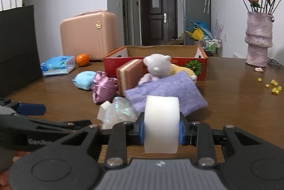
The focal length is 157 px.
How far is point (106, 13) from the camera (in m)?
0.66
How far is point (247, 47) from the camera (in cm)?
121.5
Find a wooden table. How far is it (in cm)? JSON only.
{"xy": [244, 106], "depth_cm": 32.5}
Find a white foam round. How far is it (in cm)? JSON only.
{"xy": [161, 122], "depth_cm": 11.8}
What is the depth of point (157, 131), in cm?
11.6
